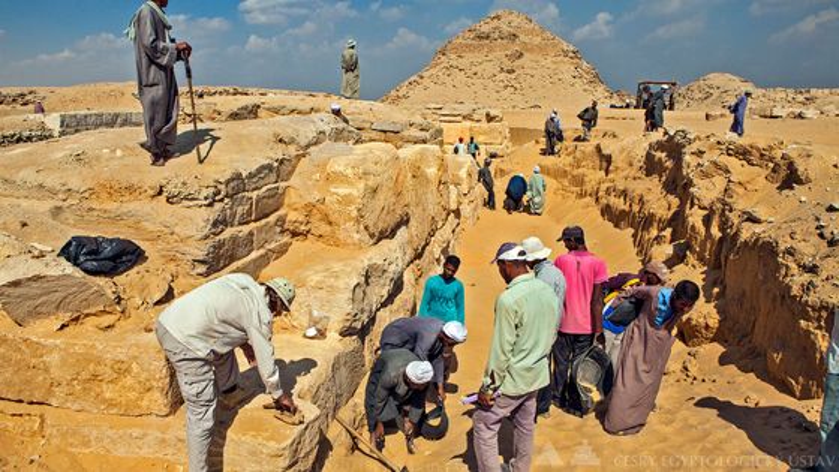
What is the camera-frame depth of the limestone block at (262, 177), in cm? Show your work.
Opposite edges: (245, 181), (277, 169)
Actual span parallel to the image plane ~ 32.1 cm
Span in pixels = sqrt((277 - 245)**2 + (181 - 169)**2) = 34 px
Focal length ~ 550 px
Distance = focal length * actual span / span in pixels = 550 * 32.1 / 34 = 519.3 cm
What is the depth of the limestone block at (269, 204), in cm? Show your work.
Opposite edges: (285, 185), (253, 220)
Actual span parallel to the image plane ~ 44.8 cm
Span in pixels = sqrt((285 - 253)**2 + (220 - 185)**2) = 47 px
Distance = focal length * actual span / span in pixels = 550 * 44.8 / 47 = 524.3 cm
